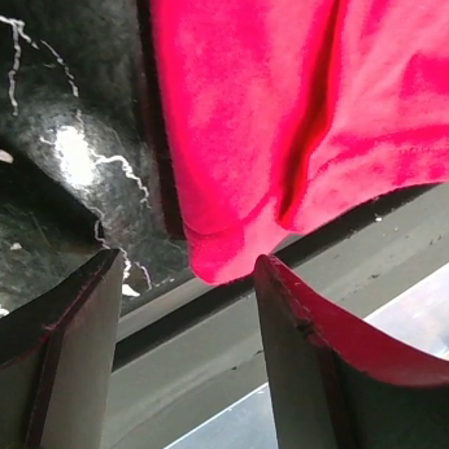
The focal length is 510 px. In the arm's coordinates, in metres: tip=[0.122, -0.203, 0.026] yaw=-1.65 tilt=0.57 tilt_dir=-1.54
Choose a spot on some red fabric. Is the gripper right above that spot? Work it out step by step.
Red fabric: at (347, 29)
Where the gripper would land: (158, 225)
Offset right in the image ~ 0.053 m
Offset up in the image ~ 0.058 m
Image right, in the arm's axes = (cos(yaw), sin(yaw)) = (cos(-1.65), sin(-1.65)) = (-0.079, -0.997)
Image up, in the arm's axes = (-sin(yaw), cos(yaw)) = (0.997, -0.079)
Move = offset right * image right + offset up * image up = 0.053 * (-0.079, -0.997) + 0.058 * (0.997, -0.079) = (0.054, -0.057) m
New position = tip + move = (0.122, -0.203) + (0.054, -0.057) = (0.176, -0.260) m
Length of the move = sqrt(0.054**2 + (-0.057)**2) = 0.079 m
Lined up (within 0.02 m)? 0.079 >= 0.02, so no
